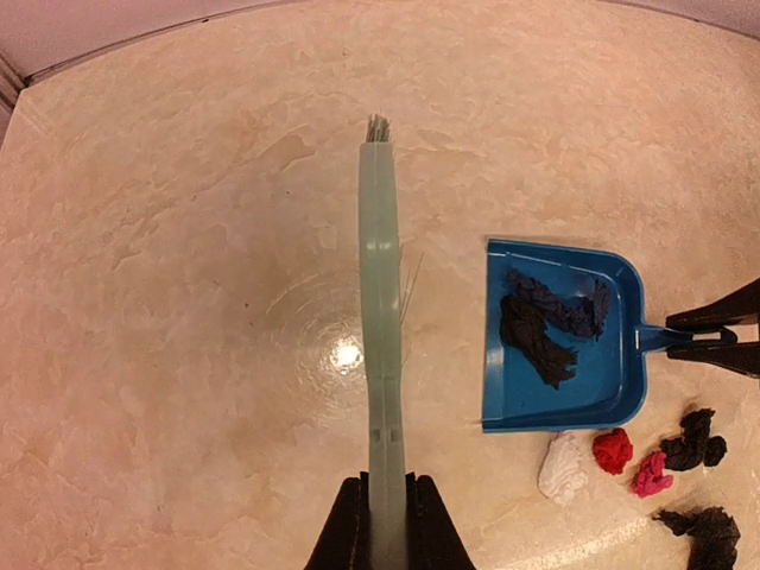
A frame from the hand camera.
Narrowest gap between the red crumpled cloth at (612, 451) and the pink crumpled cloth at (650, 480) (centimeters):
1.3 cm
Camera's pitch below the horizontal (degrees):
74°
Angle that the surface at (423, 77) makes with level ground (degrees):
0°
